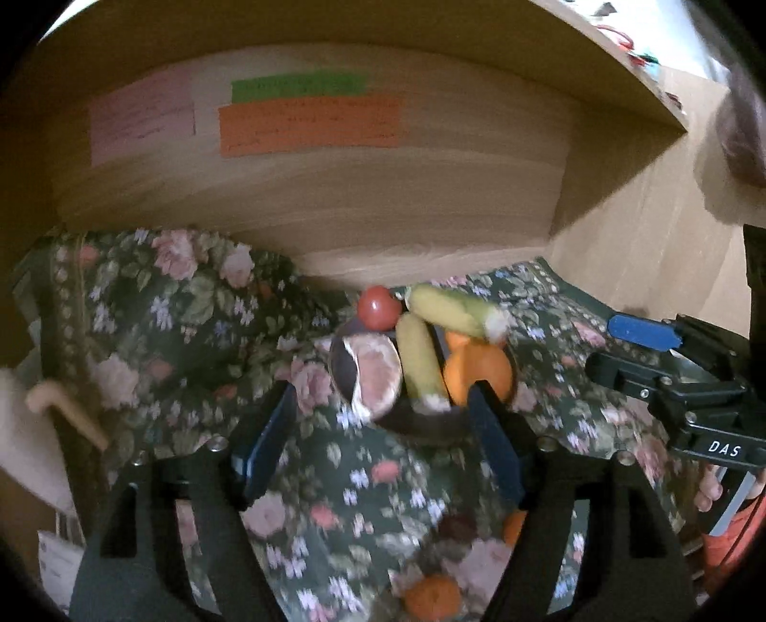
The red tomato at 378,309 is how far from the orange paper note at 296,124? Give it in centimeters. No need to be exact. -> Around 23 centimeters.
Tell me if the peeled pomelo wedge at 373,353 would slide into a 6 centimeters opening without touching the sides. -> Yes.
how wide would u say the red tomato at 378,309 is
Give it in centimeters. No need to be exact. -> Around 5 centimeters.
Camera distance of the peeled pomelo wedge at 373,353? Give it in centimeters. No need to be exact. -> Around 28 centimeters.
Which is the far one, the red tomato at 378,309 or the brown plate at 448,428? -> The red tomato.
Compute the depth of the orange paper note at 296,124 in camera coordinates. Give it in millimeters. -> Around 266 millimeters.
